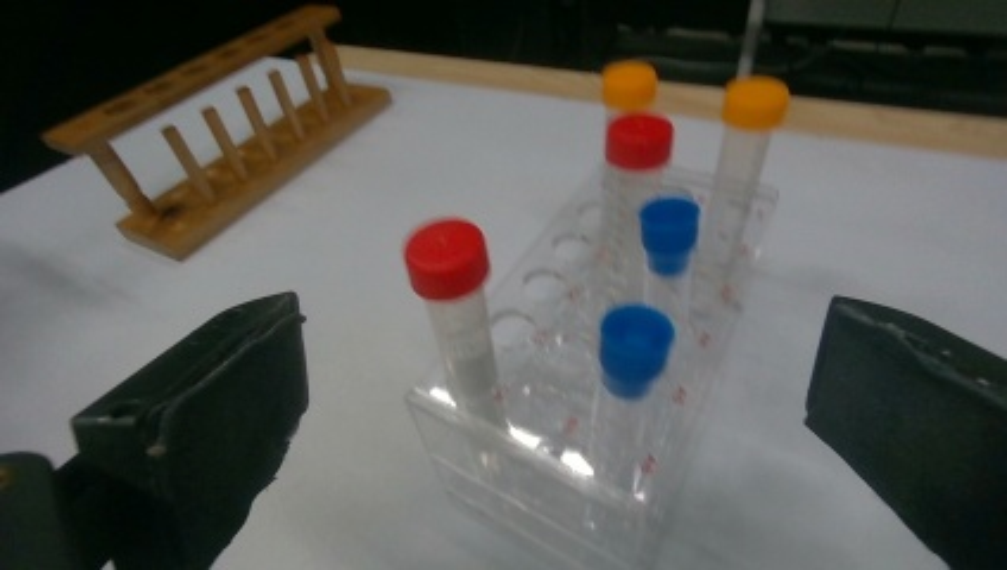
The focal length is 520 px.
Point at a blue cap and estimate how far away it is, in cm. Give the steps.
Pixel: (668, 214)
Edges: (669, 198), (669, 274)
Size in the image = 274 − 198 = 76 px
Real size ≈ 2.2 cm
Depth = focal length × real size ÷ size in the image = 520 × 2.2 ÷ 76 = 15.1 cm
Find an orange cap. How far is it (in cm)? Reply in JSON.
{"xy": [756, 98], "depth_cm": 17.7}
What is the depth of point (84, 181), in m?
0.451
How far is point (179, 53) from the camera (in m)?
0.884
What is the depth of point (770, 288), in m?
0.271
